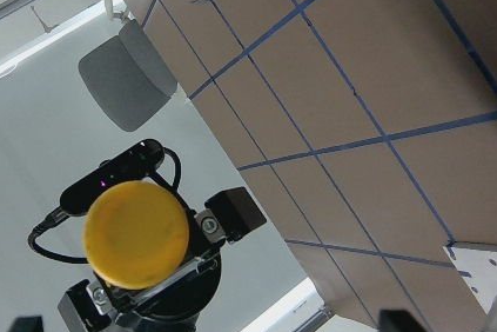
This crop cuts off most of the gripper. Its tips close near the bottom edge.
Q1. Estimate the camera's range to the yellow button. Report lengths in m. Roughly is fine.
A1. 0.23 metres

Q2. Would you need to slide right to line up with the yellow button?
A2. nope

